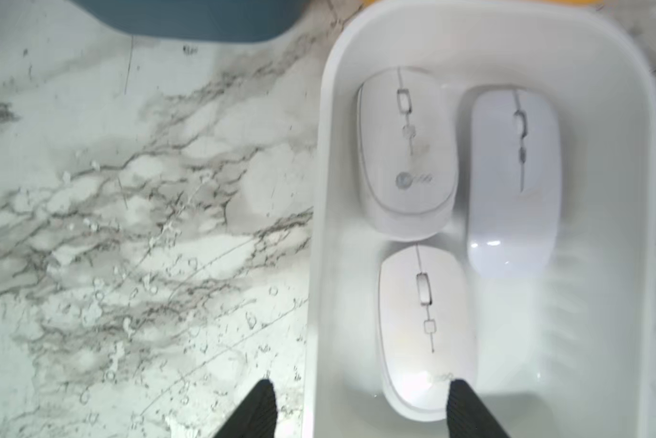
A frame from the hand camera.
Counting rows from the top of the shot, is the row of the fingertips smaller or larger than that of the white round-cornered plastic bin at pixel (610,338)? larger
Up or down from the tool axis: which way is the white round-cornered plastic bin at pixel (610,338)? down
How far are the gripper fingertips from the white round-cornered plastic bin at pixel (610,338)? 16.3 centimetres
